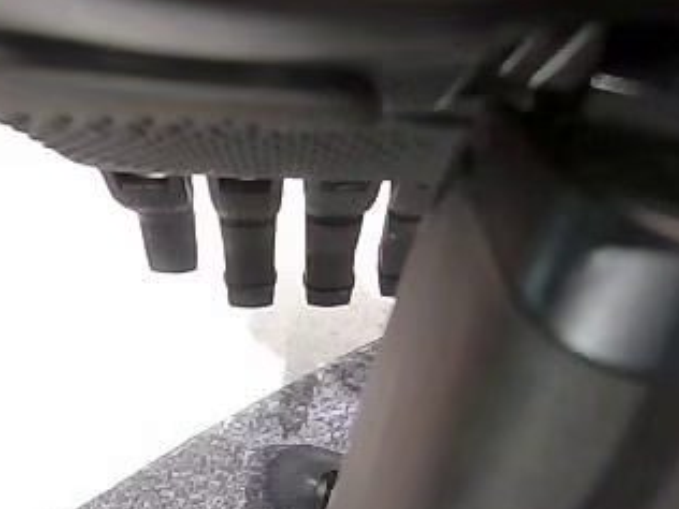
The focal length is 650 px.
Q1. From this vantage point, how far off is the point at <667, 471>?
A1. 3.1in

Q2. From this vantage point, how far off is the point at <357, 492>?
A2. 4.5in

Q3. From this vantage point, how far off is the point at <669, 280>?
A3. 2.6in

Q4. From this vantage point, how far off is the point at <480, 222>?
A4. 3.0in

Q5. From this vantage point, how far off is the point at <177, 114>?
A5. 2.9in

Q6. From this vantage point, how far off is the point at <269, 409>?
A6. 19.8in

